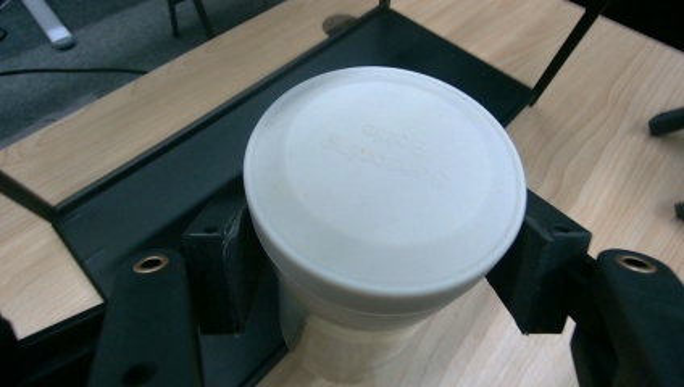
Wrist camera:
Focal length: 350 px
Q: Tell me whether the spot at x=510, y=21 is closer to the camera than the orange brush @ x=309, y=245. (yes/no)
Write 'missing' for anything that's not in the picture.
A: missing
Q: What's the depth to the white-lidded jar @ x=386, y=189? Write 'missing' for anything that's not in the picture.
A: 7.7 cm
